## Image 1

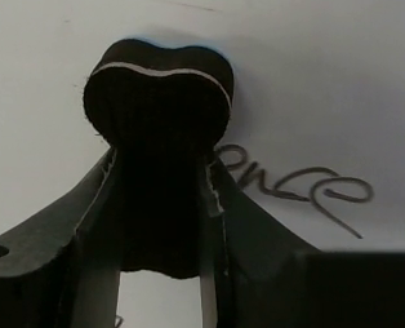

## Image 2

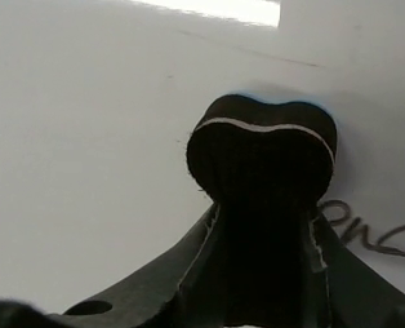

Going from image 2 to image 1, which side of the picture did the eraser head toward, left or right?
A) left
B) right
A
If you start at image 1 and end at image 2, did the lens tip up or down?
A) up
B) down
A
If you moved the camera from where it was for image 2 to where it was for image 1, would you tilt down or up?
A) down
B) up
A
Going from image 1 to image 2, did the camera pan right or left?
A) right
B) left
B
